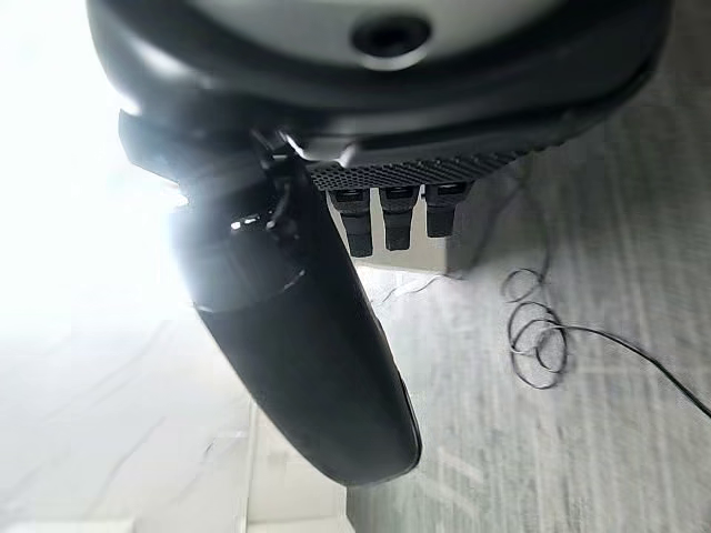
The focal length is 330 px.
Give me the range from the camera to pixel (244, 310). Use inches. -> The camera is 2.6in from pixel (244, 310).
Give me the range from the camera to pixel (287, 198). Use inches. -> The camera is 2.6in from pixel (287, 198).
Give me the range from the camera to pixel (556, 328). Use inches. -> The camera is 33.4in from pixel (556, 328).
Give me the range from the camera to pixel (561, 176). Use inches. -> The camera is 34.3in from pixel (561, 176).
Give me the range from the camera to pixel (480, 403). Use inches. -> The camera is 43.9in from pixel (480, 403).
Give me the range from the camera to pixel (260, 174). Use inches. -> The camera is 2.4in from pixel (260, 174).
